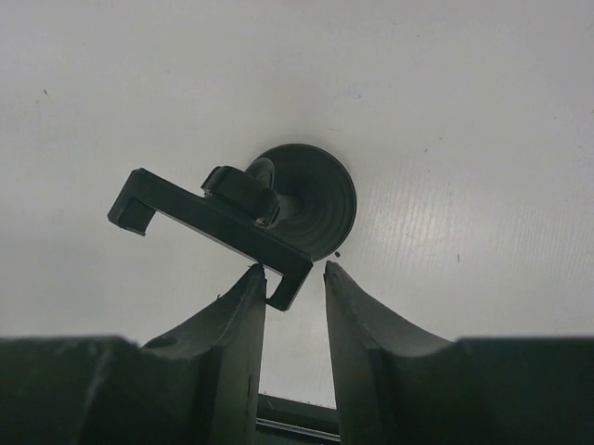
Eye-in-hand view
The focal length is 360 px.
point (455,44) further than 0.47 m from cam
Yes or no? no
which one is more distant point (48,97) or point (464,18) point (48,97)
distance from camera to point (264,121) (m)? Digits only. 0.341
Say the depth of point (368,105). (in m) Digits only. 0.328
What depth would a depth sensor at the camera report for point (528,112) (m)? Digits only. 0.313
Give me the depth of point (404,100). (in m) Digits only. 0.324
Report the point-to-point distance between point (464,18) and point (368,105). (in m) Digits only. 0.109
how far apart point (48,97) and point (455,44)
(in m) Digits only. 0.396
